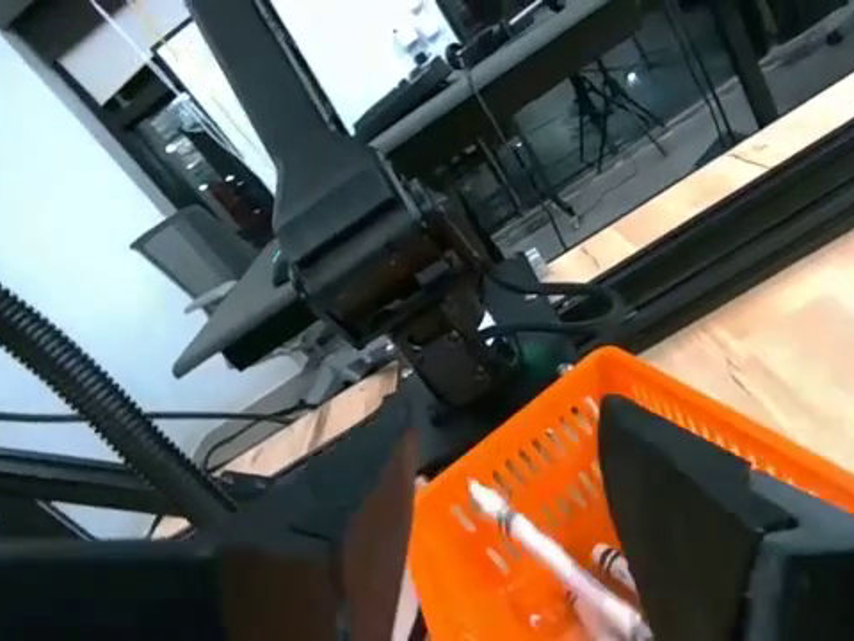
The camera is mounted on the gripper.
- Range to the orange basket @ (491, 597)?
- roughly 0.212 metres
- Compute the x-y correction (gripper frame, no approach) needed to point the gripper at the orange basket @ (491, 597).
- right by 0.001 metres and down by 0.115 metres
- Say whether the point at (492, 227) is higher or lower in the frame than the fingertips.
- higher
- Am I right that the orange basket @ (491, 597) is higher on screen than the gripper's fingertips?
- no
